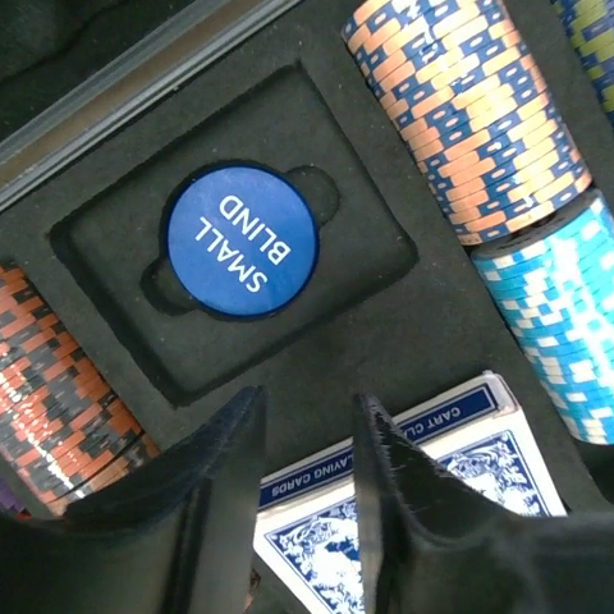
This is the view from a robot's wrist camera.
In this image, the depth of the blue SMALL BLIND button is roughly 18 centimetres.
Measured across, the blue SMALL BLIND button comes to 5 centimetres.
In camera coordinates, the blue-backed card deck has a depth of 15 centimetres.
